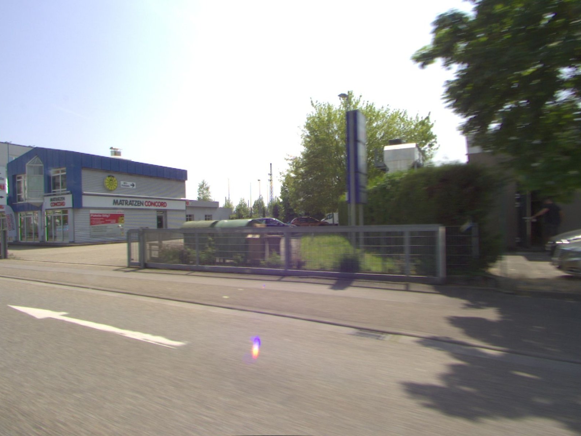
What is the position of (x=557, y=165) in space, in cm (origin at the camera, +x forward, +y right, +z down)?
(641, 458, -86)

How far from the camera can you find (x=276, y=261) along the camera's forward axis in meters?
9.78

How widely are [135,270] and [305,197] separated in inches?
901

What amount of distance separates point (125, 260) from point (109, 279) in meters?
4.51

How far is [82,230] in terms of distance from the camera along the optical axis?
2578 centimetres

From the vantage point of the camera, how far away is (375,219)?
13.8m

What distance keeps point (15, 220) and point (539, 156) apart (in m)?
35.2

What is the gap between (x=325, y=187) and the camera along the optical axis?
3254 centimetres

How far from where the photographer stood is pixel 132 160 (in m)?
31.6

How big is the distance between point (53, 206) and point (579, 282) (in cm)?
3032

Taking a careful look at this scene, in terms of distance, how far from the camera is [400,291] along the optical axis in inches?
287

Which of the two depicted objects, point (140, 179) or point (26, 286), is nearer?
point (26, 286)

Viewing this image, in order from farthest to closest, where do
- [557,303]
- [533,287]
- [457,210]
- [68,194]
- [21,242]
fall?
[21,242] > [68,194] > [457,210] > [533,287] > [557,303]

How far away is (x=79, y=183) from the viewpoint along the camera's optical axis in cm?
2544

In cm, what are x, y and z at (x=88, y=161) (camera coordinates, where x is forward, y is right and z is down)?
(2605, -1520, -411)

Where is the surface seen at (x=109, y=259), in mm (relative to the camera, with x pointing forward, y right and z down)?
(14505, -7572, 1654)

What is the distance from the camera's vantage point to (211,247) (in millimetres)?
10464

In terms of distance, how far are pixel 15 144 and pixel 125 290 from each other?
207ft

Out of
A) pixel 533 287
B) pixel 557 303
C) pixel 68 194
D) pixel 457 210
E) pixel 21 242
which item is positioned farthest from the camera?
pixel 21 242

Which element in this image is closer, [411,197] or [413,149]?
[411,197]

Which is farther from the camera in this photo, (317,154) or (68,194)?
(317,154)

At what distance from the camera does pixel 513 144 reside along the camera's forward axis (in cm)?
831

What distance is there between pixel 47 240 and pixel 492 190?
30598 mm
